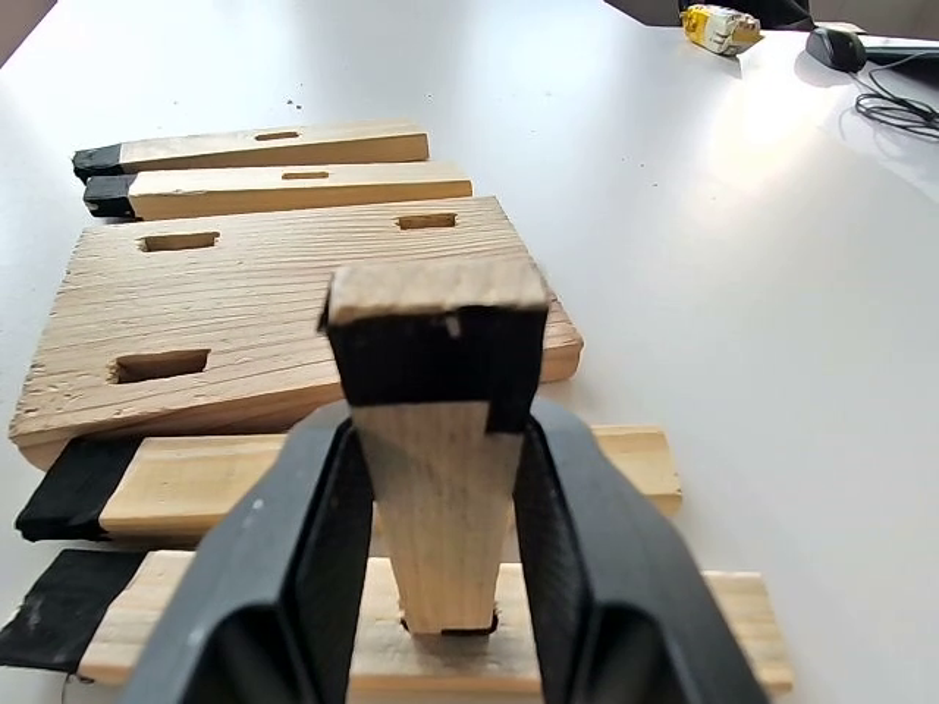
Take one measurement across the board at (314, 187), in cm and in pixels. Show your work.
Physical span ≈ 21.4 cm
Endpoints: (84, 198), (468, 181)
Span in the image = √((468 − 84)² + (198 − 181)²) = 384 px
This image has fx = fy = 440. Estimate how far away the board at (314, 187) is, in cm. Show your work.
Depth = focal length × physical span ÷ span in the image = 440 × 21.4 ÷ 384 = 24.5 cm
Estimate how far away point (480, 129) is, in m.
0.34
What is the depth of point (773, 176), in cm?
32.2
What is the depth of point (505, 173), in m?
0.30
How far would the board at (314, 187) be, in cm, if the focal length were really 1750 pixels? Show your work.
Depth = focal length × physical span ÷ span in the image = 1750 × 21.4 ÷ 384 = 97.5 cm
